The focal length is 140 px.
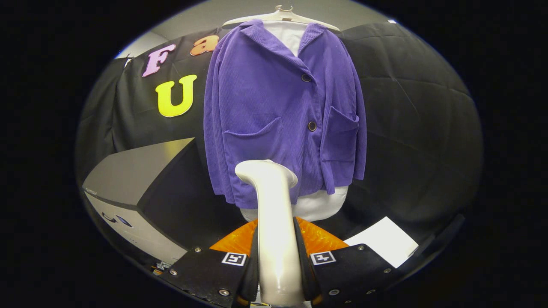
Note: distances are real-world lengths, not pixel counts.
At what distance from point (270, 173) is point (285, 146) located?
0.524ft

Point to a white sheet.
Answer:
[383,246]

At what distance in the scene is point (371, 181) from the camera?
0.715 m

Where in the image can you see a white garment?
(287, 36)

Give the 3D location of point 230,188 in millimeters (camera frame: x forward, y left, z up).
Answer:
(319, 115, -79)

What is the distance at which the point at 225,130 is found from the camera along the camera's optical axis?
0.277 m

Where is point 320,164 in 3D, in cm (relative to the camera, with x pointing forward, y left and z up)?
(32.1, -10.1, -1.2)

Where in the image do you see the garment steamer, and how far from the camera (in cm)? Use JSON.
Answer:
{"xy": [274, 222], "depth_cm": 10.7}

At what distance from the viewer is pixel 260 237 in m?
0.097

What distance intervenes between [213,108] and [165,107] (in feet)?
2.547

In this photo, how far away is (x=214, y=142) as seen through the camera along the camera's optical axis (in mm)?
293

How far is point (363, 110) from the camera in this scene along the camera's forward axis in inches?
12.42

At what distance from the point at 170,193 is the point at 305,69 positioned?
38.9 centimetres

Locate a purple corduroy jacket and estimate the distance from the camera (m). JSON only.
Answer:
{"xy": [282, 115], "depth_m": 0.295}

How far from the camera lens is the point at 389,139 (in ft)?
1.850

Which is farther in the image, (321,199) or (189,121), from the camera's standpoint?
(189,121)

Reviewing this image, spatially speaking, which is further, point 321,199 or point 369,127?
point 369,127

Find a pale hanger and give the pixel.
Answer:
[282, 15]

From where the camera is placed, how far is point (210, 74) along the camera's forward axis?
24.5 centimetres

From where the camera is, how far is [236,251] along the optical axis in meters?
0.077

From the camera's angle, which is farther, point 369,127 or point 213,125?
point 369,127
